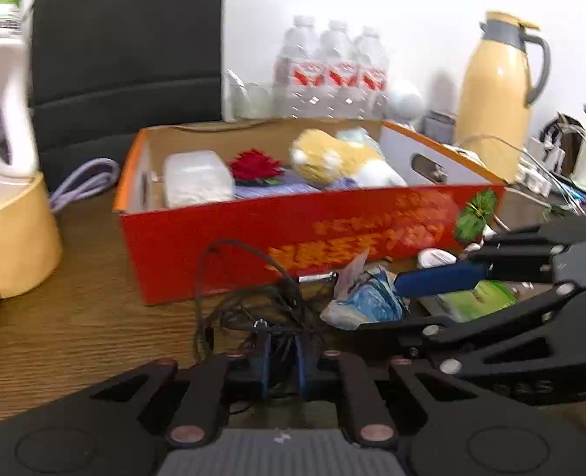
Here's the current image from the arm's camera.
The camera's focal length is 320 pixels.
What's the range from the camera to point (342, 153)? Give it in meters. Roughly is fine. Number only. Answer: 0.31
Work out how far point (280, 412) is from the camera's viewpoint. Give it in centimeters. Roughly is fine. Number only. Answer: 14
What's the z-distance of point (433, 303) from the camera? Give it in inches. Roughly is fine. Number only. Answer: 8
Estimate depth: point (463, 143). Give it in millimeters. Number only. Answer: 493
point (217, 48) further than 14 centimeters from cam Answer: yes
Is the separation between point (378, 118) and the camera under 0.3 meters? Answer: no
